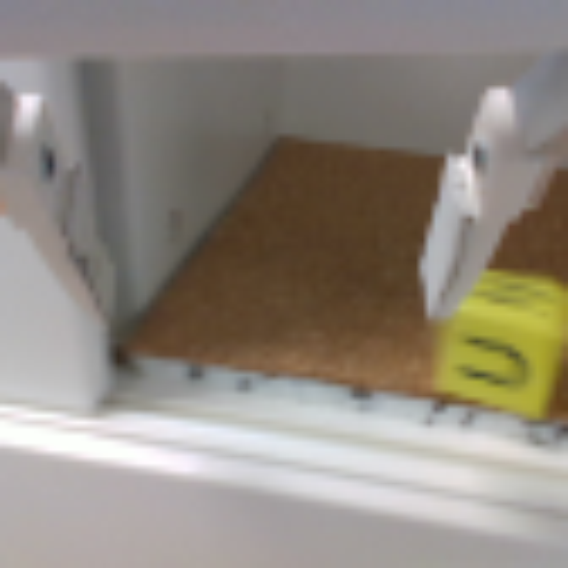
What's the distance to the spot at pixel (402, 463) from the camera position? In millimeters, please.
232 millimeters.
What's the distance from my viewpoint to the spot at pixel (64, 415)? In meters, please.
0.243 meters.
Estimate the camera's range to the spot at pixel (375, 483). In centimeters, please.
22.5 centimeters.
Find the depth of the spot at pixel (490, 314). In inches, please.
8.4 inches.
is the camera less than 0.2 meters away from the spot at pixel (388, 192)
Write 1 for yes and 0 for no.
0
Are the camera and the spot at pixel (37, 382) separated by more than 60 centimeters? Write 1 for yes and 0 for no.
0
